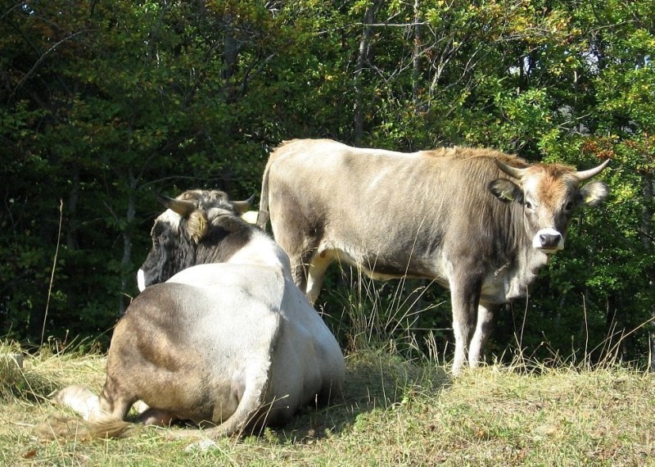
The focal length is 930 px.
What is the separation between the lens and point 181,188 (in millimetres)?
16078

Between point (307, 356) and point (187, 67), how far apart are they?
963cm

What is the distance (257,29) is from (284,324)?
1051cm

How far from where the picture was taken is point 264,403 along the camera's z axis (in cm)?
545

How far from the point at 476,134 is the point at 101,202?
7.23m

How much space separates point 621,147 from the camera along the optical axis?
18.9m

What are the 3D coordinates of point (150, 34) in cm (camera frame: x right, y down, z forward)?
(-281, -316, 1470)

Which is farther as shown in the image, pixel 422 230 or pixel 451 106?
pixel 451 106

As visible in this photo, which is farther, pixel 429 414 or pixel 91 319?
pixel 91 319

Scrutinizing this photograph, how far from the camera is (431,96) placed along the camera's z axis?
1791 centimetres

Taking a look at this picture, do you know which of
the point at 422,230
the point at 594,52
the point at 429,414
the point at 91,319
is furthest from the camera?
the point at 594,52

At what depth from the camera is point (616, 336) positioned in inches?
890

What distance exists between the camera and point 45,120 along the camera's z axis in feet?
49.1

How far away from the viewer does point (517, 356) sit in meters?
7.66

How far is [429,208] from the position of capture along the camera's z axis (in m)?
9.34

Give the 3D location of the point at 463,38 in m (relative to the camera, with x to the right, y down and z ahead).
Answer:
(2.71, -3.88, 18.44)

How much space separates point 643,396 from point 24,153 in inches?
417

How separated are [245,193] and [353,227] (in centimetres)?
758

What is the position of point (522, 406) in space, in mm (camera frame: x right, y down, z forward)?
(1278, 1133, 6074)

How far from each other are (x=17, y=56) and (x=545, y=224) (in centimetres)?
987

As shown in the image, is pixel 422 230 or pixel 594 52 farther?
pixel 594 52

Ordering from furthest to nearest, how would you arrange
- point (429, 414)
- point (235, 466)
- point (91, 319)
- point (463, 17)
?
1. point (463, 17)
2. point (91, 319)
3. point (429, 414)
4. point (235, 466)

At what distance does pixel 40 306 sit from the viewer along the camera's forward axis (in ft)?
50.0
